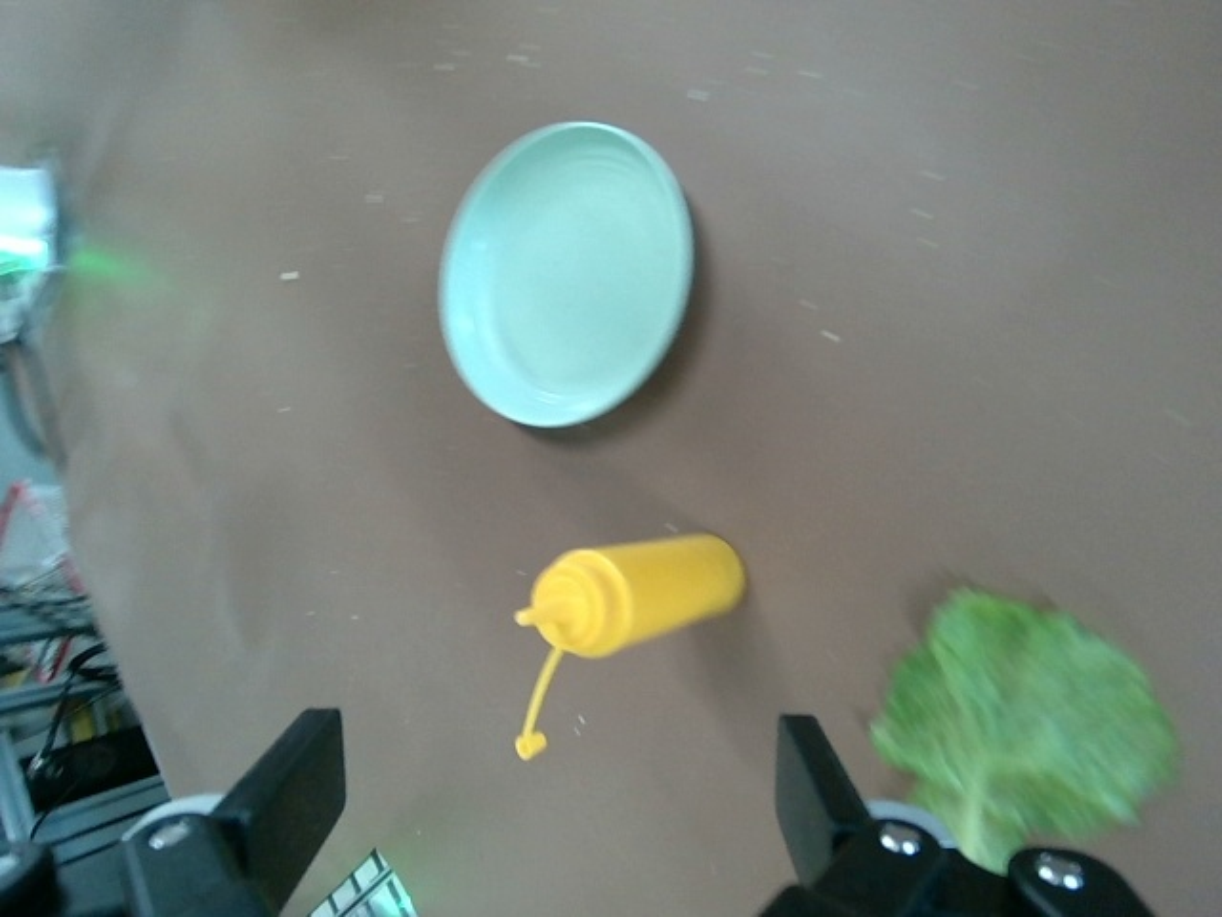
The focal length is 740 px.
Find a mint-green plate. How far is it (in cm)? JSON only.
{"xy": [566, 266], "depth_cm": 50.6}
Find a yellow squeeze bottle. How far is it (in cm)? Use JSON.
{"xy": [604, 600], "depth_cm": 31.6}
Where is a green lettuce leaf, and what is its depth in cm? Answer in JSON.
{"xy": [1028, 730], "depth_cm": 33.8}
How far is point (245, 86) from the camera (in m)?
0.729
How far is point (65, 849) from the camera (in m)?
1.254
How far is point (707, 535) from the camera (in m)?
0.441
